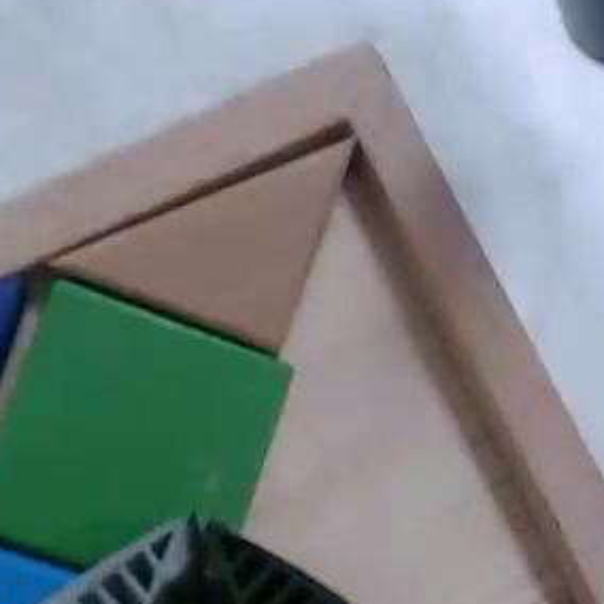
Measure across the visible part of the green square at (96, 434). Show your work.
True size: about 3.6 cm
Edges: (7, 402), (251, 491)
Size in pixels = sqrt((251 - 7)^2 + (491 - 402)^2) = 260 px
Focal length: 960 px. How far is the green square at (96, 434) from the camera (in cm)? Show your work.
Depth = focal length * true size / size in pixels = 960 * 3.6 / 260 = 13.3 cm
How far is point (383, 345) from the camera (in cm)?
14.9
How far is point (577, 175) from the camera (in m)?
0.158
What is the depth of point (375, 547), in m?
0.144
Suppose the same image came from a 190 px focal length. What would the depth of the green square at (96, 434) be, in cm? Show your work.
Depth = focal length * true size / size in pixels = 190 * 3.6 / 260 = 2.6 cm
